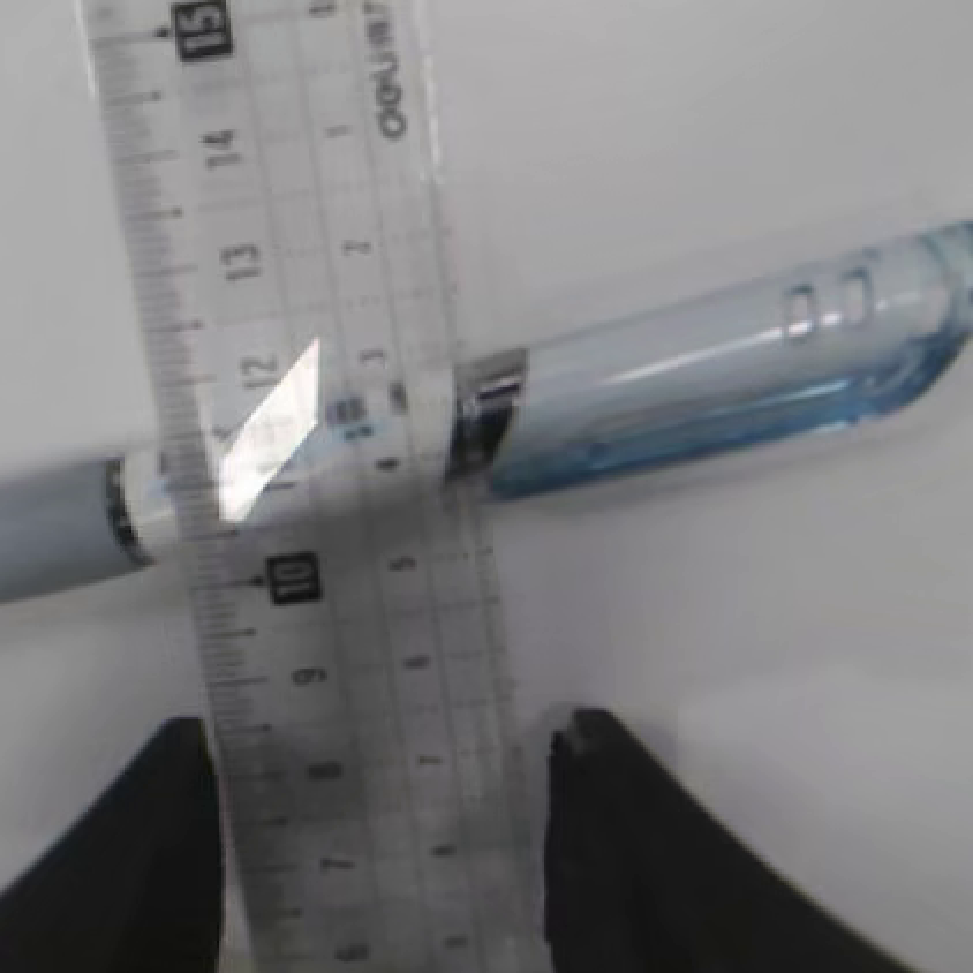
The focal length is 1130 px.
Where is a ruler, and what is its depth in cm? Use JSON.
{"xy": [268, 121], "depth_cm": 9.9}
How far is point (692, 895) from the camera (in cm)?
8.2
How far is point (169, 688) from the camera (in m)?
0.124
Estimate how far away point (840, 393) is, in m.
0.107
